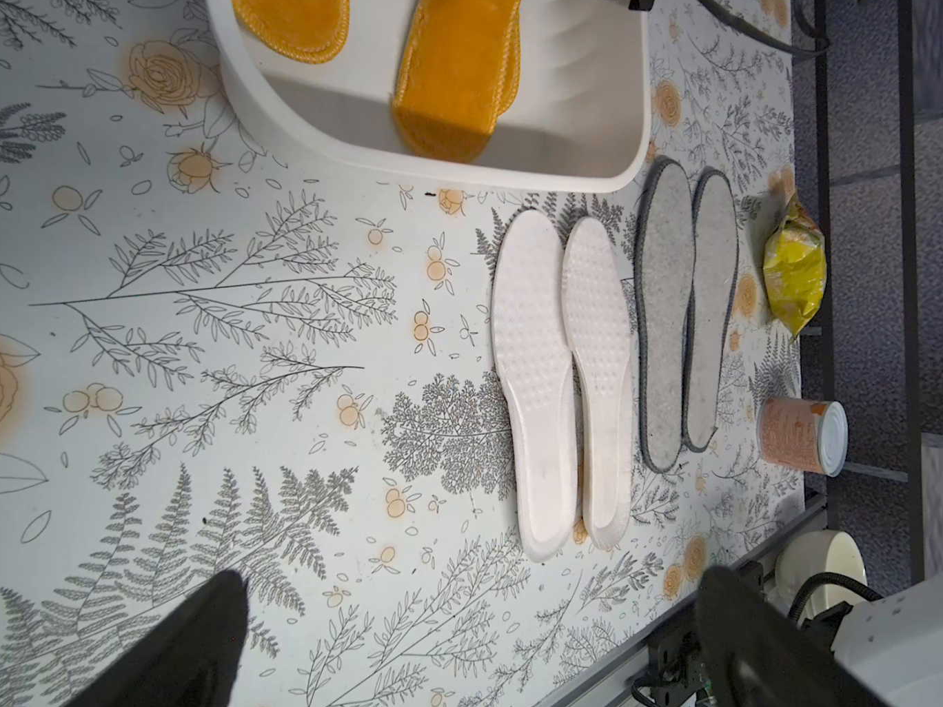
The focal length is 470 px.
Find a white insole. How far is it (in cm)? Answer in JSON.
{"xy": [535, 366], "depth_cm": 32.0}
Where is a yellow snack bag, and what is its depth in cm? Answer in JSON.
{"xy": [797, 246], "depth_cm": 48.3}
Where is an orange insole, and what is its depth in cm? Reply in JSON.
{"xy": [456, 88], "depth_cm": 28.0}
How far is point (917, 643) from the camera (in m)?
0.30
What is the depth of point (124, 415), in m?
0.20
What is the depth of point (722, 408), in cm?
48.1
